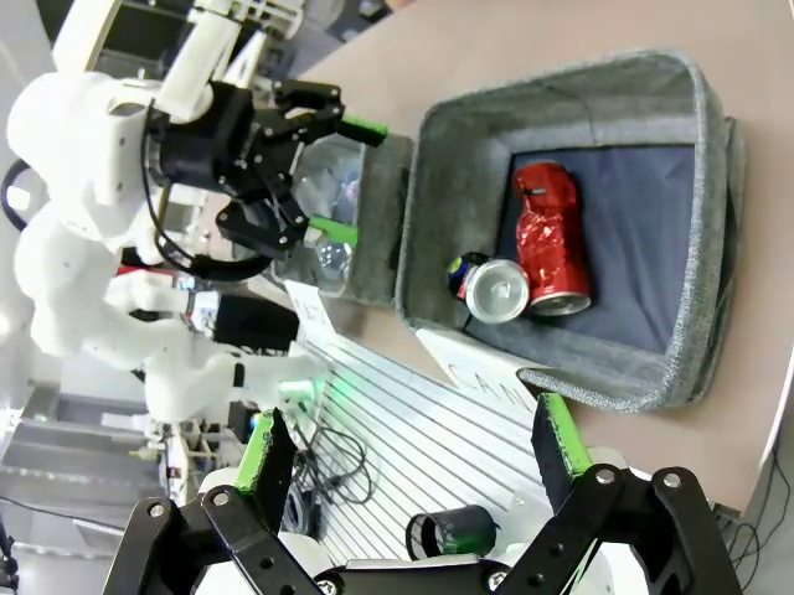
the red can depth: 35.1 centimetres
physical length of the red can: 13.3 centimetres
